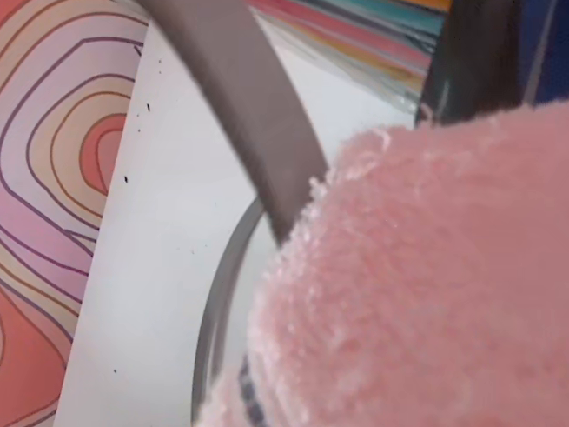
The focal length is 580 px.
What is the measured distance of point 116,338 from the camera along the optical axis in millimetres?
532

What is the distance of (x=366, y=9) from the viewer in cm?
22.4

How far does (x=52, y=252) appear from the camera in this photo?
67.7 centimetres

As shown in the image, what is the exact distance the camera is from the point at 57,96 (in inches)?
26.43

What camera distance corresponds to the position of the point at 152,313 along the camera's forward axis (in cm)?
48.1

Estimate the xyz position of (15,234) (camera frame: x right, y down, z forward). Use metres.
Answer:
(-0.307, 0.022, 0.653)

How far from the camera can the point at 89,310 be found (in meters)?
0.60

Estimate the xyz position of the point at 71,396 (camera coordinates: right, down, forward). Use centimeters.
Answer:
(-22.0, 17.5, 59.0)

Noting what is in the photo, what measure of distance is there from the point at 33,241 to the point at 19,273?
37mm

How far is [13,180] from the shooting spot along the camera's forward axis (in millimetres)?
649

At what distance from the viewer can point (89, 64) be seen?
690mm

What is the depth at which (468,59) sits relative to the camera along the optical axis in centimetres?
19.9

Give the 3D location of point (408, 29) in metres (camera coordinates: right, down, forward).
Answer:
(0.049, -0.068, 0.234)
